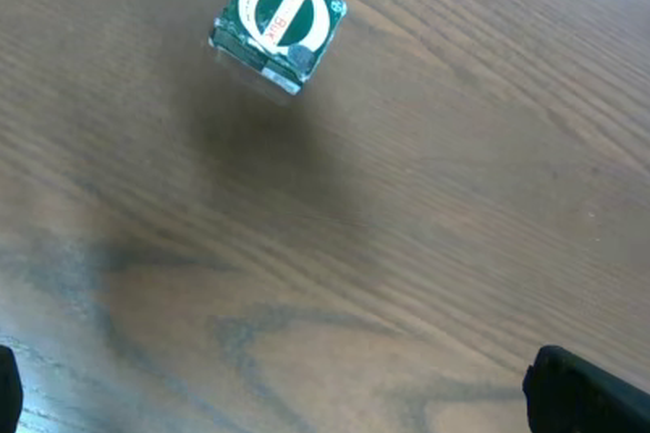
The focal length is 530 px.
**Question:** In 3D, how far are the fingertips from the green packet (inches)? Format: JSON
**Answer:** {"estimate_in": 9.8}

